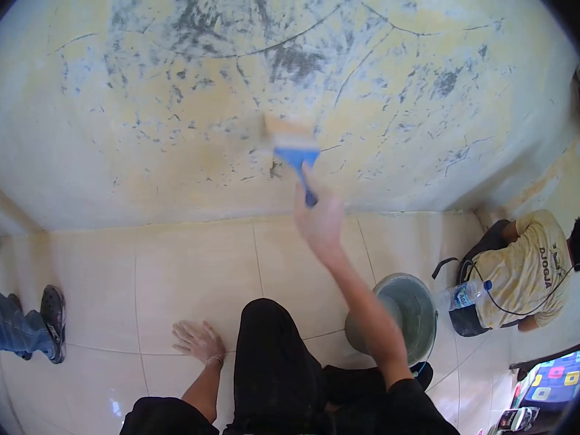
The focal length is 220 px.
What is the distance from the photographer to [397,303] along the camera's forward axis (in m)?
0.663

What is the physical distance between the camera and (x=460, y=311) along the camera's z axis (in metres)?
0.679

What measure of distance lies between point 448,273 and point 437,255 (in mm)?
108

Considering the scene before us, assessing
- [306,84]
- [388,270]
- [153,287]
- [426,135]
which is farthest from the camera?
[388,270]

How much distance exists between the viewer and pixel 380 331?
0.289 metres

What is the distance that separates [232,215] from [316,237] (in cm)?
45.2

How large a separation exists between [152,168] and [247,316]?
400 millimetres

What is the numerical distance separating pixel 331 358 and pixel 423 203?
29.67 inches

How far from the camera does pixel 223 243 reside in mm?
690

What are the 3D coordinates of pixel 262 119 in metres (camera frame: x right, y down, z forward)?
(-0.050, -0.183, 0.389)

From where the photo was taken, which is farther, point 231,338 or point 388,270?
point 388,270

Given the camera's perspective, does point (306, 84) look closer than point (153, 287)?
Yes

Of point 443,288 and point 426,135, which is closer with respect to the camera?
point 426,135

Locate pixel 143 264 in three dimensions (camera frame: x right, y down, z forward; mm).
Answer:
(-456, 145, 580)

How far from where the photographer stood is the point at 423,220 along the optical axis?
37.00 inches

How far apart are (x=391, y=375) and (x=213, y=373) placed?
0.391 meters

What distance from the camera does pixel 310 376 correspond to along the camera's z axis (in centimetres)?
43.4

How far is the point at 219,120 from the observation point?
0.369 m

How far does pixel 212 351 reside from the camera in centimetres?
50.6

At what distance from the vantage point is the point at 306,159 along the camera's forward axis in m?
0.368

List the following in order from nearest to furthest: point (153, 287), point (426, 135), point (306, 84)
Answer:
1. point (306, 84)
2. point (426, 135)
3. point (153, 287)

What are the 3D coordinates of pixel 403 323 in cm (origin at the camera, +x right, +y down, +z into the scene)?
(39.0, 35.2, 62.1)

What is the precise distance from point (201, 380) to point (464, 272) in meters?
1.042
